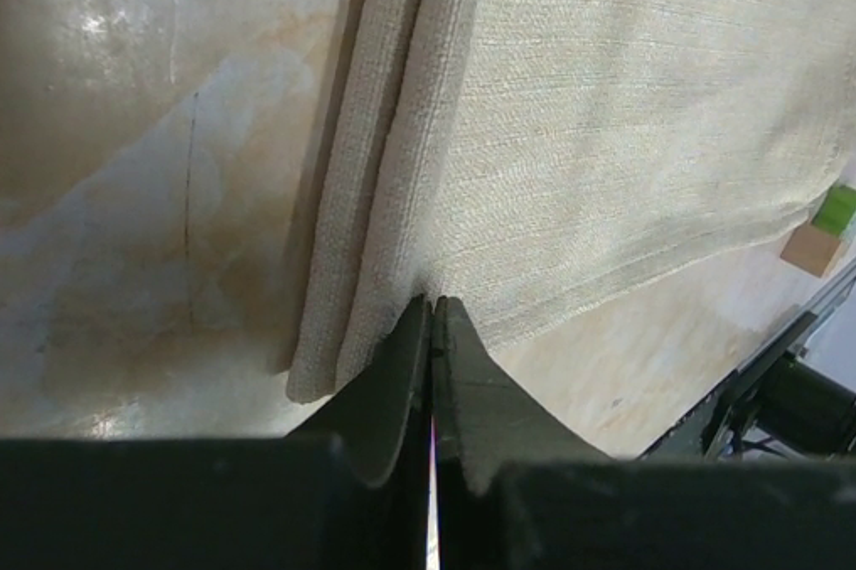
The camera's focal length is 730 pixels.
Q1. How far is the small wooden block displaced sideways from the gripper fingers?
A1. Right 22.2 cm

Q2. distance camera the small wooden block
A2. Approximately 42.0 cm

